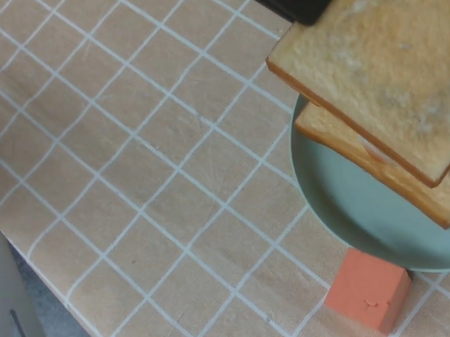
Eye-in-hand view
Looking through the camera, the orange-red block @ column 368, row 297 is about 32.3 cm away.
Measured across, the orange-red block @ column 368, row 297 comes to 4.3 cm.
